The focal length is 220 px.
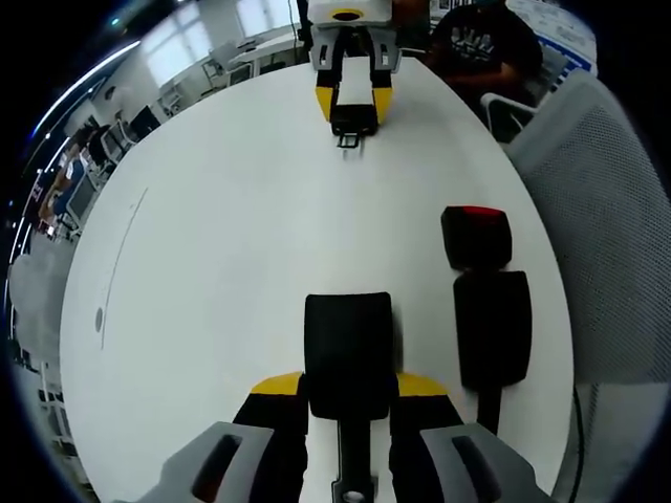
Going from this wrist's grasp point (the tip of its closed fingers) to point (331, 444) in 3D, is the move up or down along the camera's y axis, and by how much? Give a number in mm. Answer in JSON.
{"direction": "down", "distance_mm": 67}

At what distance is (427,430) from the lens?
0.177ft

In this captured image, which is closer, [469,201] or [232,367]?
[232,367]

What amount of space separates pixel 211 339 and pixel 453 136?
346 millimetres

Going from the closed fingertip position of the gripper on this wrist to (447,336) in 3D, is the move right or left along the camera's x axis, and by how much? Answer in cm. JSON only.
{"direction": "right", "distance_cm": 7.0}

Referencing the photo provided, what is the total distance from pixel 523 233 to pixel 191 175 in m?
0.424

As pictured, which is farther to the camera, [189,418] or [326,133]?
[326,133]

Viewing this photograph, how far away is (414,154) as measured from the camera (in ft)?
0.696

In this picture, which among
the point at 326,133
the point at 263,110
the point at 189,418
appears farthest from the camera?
the point at 263,110

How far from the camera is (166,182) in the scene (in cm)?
26.2

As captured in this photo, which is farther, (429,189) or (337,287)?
(429,189)

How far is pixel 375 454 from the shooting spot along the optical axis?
0.114 m

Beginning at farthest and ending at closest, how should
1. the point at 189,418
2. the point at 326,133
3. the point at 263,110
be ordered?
1. the point at 263,110
2. the point at 326,133
3. the point at 189,418

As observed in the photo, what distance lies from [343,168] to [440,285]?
0.485 feet

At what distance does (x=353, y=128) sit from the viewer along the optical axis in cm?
21.4

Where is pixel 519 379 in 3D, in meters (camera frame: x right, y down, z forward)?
(0.121, 0.078, 0.102)

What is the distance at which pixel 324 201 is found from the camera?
197mm

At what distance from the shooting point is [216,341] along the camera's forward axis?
15.7 cm

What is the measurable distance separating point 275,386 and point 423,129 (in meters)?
0.301

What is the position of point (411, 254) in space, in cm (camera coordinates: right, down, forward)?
(5.3, -1.0, 16.8)

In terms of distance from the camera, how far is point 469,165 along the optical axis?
0.201 meters

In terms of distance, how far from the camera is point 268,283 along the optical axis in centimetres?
17.2

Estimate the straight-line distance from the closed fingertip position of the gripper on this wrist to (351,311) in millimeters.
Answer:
34

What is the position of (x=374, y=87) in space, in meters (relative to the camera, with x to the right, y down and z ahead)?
(0.033, -0.194, 0.181)

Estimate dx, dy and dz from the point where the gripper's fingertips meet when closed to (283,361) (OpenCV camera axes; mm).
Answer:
(-48, 10, 31)

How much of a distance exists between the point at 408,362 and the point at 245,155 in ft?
0.963

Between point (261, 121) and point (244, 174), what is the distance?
13.5cm
